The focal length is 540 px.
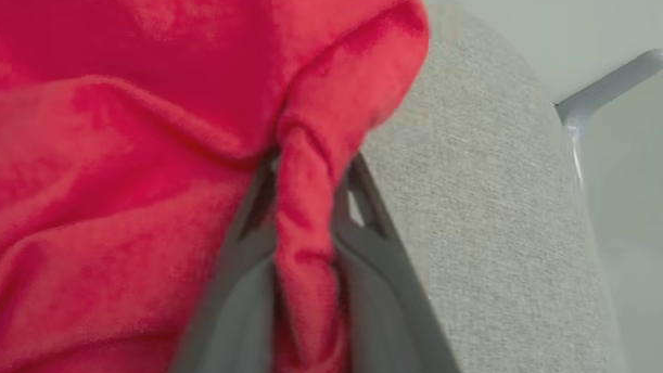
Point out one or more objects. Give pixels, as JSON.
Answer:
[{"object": "bunched red-and-white cloth garment", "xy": [30, 85]}]

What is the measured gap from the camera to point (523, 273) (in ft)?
0.780

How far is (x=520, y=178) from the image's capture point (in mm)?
266

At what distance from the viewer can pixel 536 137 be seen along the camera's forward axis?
0.291 meters

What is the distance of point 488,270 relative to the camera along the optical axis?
226mm

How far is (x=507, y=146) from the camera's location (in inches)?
10.63

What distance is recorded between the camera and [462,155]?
0.245 m

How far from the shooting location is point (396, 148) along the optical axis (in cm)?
22.1

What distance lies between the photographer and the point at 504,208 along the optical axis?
0.249m
